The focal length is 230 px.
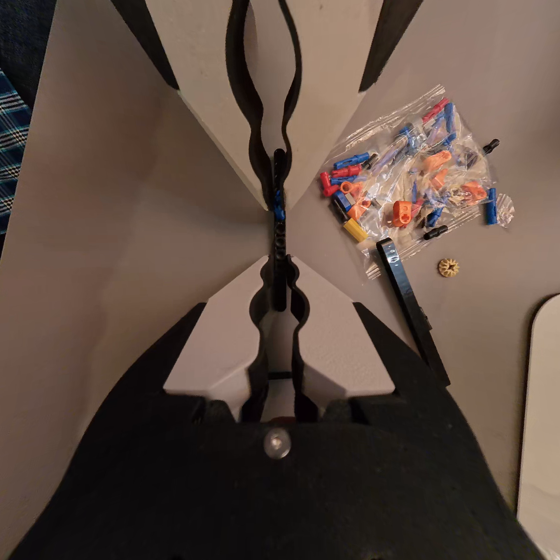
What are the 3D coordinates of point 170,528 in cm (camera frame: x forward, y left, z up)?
(3.9, 1.8, -4.1)

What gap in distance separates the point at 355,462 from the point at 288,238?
0.127 meters

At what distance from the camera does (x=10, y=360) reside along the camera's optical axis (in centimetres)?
14.5

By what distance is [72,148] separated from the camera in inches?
5.96

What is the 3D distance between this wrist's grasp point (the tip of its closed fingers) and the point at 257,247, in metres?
0.017

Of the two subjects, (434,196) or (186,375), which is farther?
(434,196)

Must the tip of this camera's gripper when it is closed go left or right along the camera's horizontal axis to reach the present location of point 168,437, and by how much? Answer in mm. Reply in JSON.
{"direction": "left", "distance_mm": 24}

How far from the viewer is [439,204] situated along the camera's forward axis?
0.156 meters

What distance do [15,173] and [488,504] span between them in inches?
12.38

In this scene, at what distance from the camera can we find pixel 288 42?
0.160 m

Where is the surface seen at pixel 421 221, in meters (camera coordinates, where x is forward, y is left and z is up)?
(0.158, -0.096, 0.039)

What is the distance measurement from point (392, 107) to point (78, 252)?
229 millimetres

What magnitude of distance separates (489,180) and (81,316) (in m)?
0.282

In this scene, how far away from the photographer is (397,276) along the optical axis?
0.147m

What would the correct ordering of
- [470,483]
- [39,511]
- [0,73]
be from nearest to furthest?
[470,483] → [39,511] → [0,73]

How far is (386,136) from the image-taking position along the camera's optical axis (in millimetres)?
159

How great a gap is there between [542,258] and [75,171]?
1.045 ft

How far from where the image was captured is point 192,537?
0.038 meters

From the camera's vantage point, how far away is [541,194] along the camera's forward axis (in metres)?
0.164

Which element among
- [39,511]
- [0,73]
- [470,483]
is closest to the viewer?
[470,483]

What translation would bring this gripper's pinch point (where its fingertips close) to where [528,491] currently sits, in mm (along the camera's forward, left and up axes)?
(0, -161, -153)

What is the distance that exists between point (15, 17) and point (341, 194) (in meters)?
0.260

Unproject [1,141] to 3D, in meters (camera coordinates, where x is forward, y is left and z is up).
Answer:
(0.177, 0.209, 0.104)

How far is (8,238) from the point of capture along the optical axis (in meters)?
0.147

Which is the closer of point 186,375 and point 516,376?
point 186,375

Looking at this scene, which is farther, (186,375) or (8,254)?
(8,254)

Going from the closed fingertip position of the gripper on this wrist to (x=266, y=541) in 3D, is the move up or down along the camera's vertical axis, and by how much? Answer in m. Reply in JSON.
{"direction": "down", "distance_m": 0.057}
